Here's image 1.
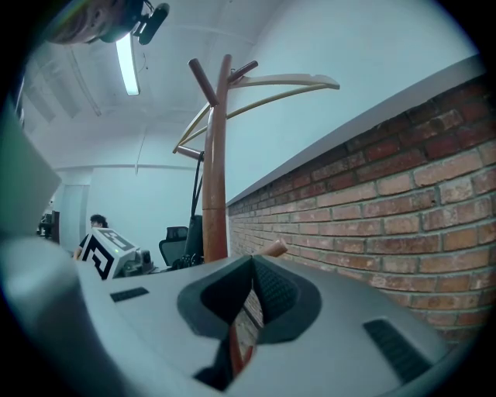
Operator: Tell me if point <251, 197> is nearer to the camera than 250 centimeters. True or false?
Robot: True
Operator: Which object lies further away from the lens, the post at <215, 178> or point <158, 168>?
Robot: Point <158, 168>, by depth.
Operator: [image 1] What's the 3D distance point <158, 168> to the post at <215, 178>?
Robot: Close to 219 centimeters.
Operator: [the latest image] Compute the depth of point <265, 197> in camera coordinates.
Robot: It's about 86 centimeters away.
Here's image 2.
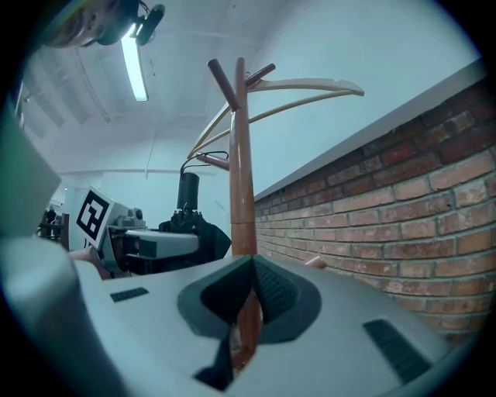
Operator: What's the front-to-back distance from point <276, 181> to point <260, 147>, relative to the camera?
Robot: It's 19 centimeters farther away.
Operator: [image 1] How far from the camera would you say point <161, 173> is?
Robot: 166 centimeters from the camera.
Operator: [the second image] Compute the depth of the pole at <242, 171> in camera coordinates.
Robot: It's roughly 15 centimeters from the lens.
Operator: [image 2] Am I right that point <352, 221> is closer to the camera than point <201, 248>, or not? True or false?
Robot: False
